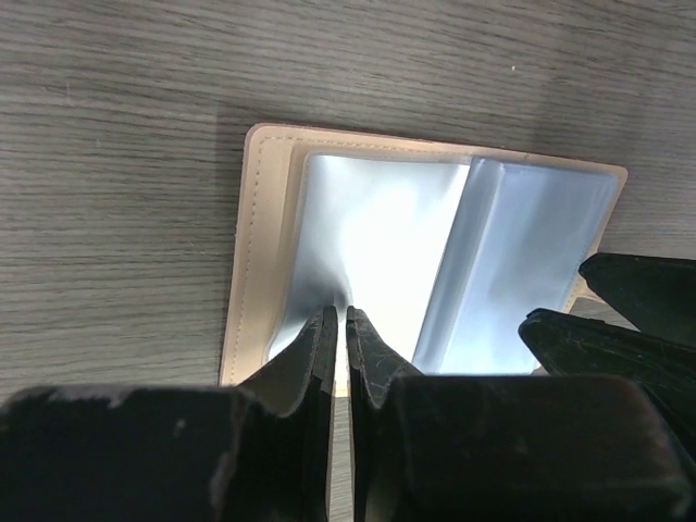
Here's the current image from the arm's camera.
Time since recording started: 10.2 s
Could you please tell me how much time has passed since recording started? 10.2 s
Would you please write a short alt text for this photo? Dark gripper fingers reach over a beige, stitched holder with shiny plastic sleeves on a grey wood-grain surface.
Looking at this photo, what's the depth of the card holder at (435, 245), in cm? 15.6 centimeters.
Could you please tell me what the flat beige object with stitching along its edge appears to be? It appears to be a wallet or card holder with clear plastic sleeves.
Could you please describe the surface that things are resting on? A grey wood-grain surface
